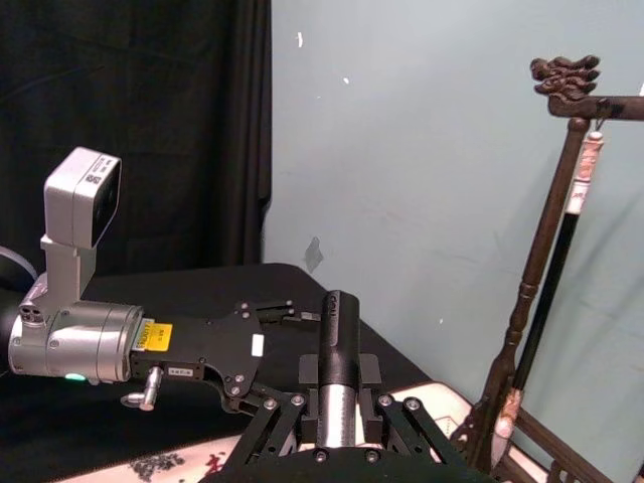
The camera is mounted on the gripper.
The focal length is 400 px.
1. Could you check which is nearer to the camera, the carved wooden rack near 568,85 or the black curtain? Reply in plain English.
Comparing the carved wooden rack near 568,85 and the black curtain, the smaller distance from the camera belongs to the carved wooden rack.
